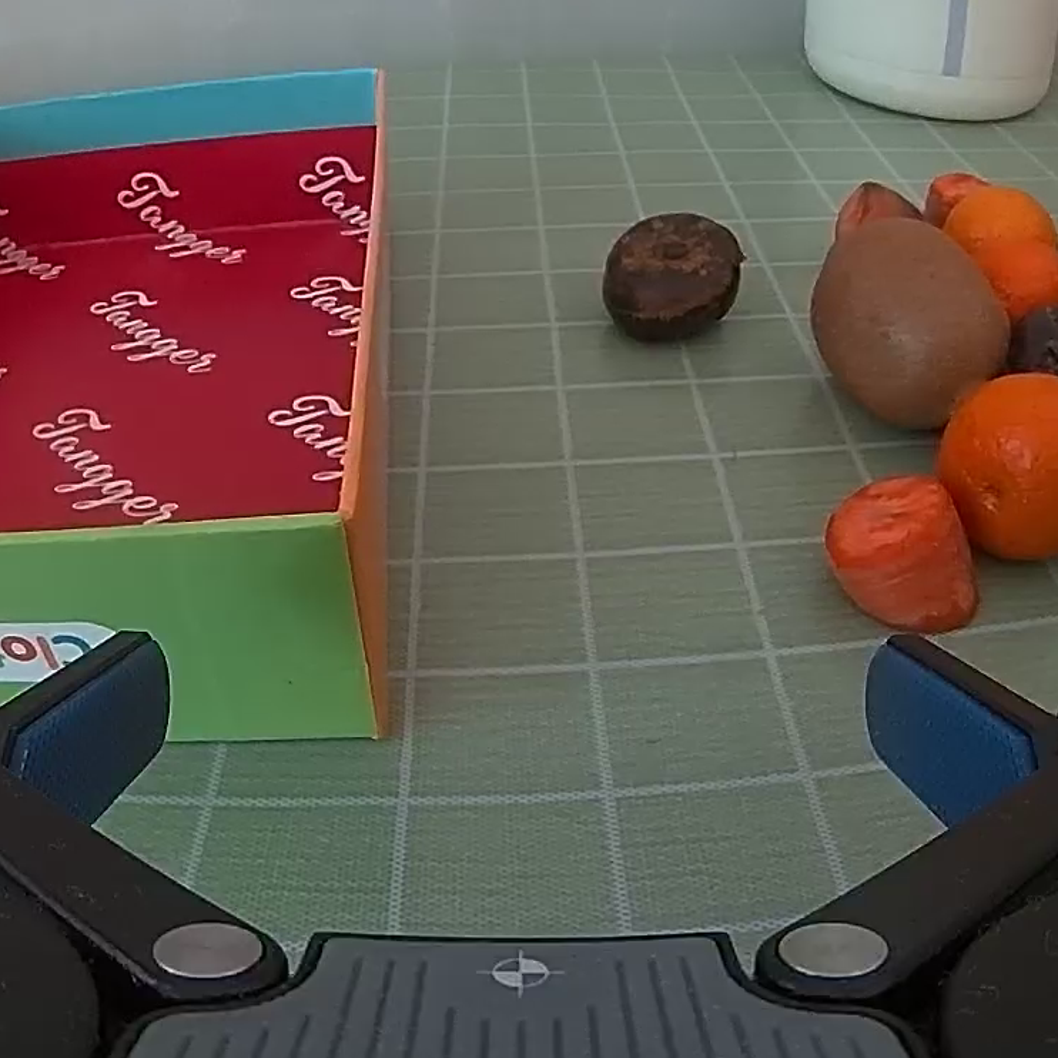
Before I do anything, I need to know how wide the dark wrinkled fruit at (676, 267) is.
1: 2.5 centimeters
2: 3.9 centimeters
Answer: 2
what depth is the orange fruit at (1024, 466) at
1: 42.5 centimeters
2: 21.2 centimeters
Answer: 2
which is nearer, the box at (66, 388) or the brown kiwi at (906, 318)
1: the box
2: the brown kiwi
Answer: 2
